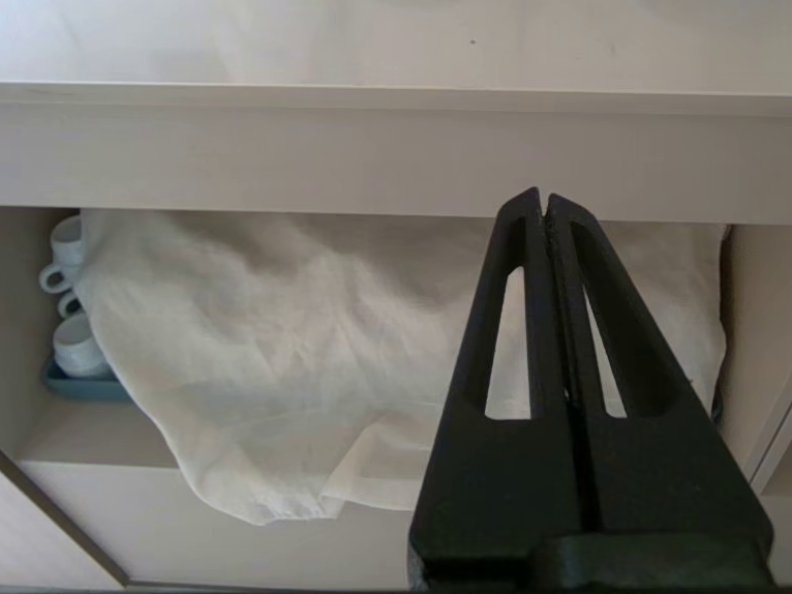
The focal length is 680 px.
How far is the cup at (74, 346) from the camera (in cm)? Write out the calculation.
Real size ≈ 7.2 cm
Edges: (64, 321), (88, 378)
Apparent size = √((88 - 64)² + (378 - 321)²) = 62 px
Distance from the camera = focal length · real size / apparent size = 680 · 7.2 / 62 = 79.0 cm
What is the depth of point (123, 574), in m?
0.982
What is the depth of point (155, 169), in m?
0.445
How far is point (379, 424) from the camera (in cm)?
75.2
